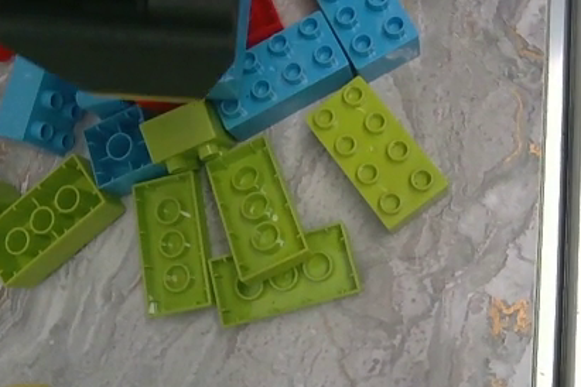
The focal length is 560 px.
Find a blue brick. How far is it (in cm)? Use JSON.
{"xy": [365, 12], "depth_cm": 25.1}
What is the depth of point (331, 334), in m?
0.247
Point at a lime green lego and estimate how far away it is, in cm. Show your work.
Pixel: (355, 127)
Edges: (332, 95), (421, 209)
Size in pixels = √((421 - 332)² + (209 - 95)²) = 145 px
Actual size ≈ 6.4 cm
Distance = focal length × actual size / size in pixels = 560 × 6.4 / 145 = 24.7 cm
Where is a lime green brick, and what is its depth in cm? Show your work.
Pixel: (327, 278)
Edges: (217, 294), (353, 257)
Size in pixels = √((353 - 217)² + (294 - 257)²) = 141 px
Actual size ≈ 6.4 cm
Distance = focal length × actual size / size in pixels = 560 × 6.4 / 141 = 25.4 cm
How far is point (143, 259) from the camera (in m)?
0.257
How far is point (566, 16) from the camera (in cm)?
25.5
